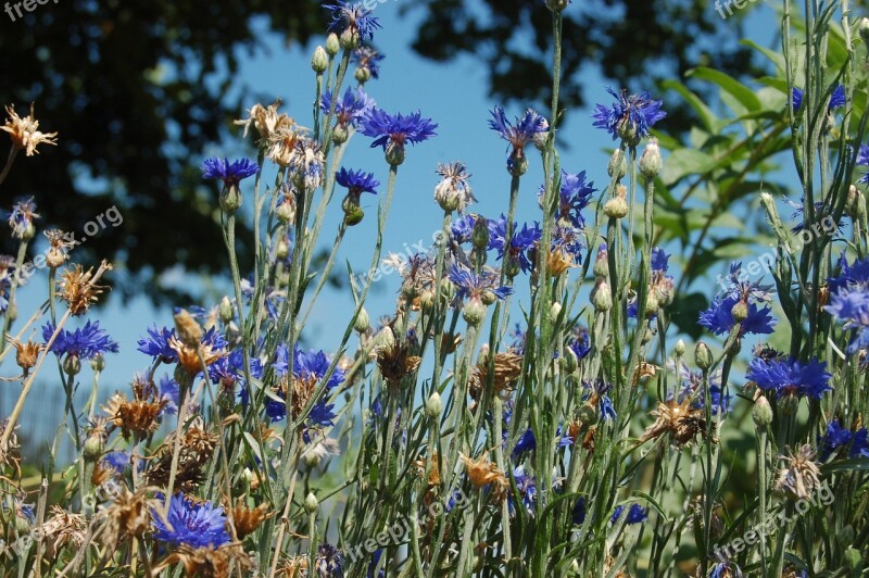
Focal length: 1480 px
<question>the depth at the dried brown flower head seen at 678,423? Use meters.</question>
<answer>about 0.749 meters</answer>
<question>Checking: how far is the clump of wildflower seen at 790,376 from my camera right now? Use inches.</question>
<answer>about 27.3 inches</answer>
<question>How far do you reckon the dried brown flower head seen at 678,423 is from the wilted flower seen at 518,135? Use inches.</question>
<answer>about 6.6 inches</answer>
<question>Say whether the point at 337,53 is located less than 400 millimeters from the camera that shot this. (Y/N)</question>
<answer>N</answer>
